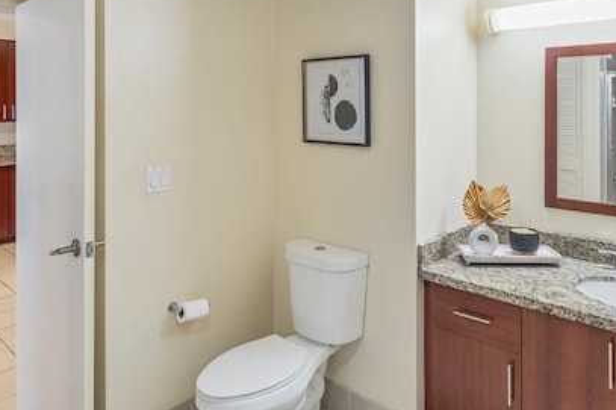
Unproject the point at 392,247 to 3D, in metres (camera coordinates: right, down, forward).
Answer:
(0.37, 0.18, 2.25)

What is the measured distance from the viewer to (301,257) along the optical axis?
2377mm

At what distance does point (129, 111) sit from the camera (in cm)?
216

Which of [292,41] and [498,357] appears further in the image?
[292,41]

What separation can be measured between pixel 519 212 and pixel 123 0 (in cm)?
197

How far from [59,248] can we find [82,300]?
0.23 meters

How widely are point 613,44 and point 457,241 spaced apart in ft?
3.46

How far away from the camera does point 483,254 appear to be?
2.20 metres

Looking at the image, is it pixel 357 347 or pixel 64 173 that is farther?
pixel 357 347

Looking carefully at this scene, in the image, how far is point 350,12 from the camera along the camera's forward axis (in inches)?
91.0

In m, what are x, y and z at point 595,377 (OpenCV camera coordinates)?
(0.98, 0.59, 1.71)

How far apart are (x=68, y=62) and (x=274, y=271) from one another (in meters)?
1.41

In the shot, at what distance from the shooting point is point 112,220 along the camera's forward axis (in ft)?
7.07

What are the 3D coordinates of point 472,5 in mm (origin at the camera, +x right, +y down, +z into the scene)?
(788, -950, 2429)

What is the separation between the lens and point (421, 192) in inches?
85.2

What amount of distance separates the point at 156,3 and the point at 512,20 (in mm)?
1542

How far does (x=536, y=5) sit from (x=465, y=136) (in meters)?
0.64

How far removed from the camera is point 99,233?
217 cm

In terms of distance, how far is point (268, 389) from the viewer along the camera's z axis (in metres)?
1.96

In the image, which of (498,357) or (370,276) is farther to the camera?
(370,276)

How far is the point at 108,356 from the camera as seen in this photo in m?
2.19
